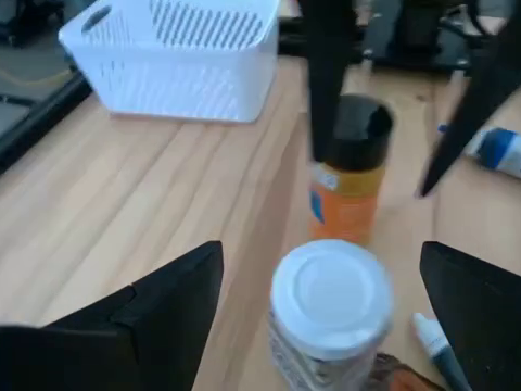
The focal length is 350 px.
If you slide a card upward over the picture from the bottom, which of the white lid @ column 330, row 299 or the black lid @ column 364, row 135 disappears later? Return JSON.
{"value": "the black lid"}
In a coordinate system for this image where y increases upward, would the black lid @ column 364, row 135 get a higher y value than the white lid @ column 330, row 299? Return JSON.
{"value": "yes"}
